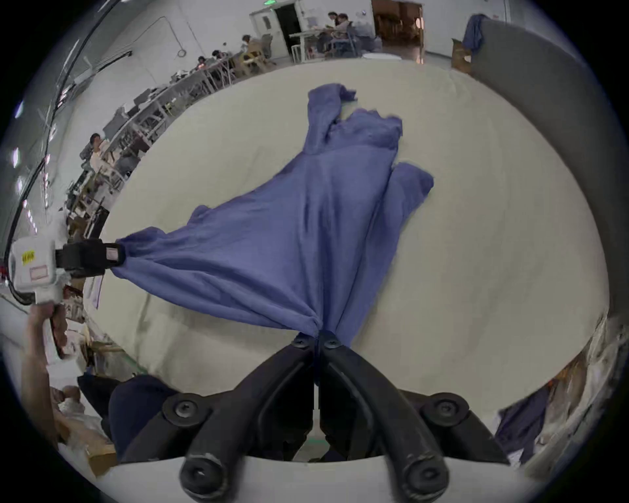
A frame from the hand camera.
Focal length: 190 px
For the point at 170,129 and the point at 260,92, which is farther from the camera? point at 170,129
Camera distance of the point at 190,119? Answer in cm. Digits only. 68.1
How much distance lies between the point at 190,119 and the point at 170,129, point to point? Answer in cm. Digits only. 23.8
